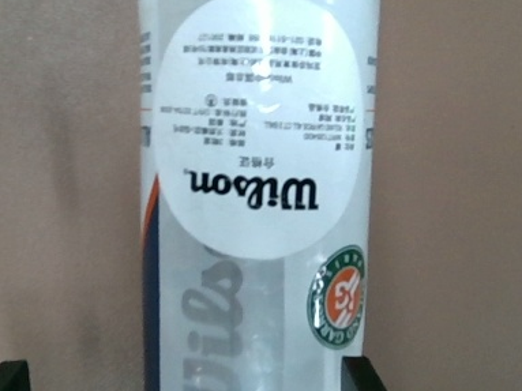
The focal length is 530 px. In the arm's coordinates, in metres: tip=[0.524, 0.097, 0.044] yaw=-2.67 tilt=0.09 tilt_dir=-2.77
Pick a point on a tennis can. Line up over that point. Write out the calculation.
Tennis can: pixel (254, 187)
Spot straight below the gripper: (186, 367)
Offset right in the image ≈ 0.018 m
Offset up in the image ≈ 0.059 m
Image right, in the arm's axes = (cos(yaw), sin(yaw)) = (cos(-2.67), sin(-2.67)) = (-0.891, -0.454)
Image up, in the arm's axes = (-sin(yaw), cos(yaw)) = (0.454, -0.891)
Move = offset right · image right + offset up · image up = 0.018 · (-0.891, -0.454) + 0.059 · (0.454, -0.891) = (0.011, -0.061) m
New position = tip + move = (0.524, 0.097) + (0.011, -0.061) = (0.535, 0.036) m
Length of the move = √(0.011² + (-0.061)²) = 0.062 m
Lined up already (within 0.02 m)? 0.062 ≥ 0.02, so no
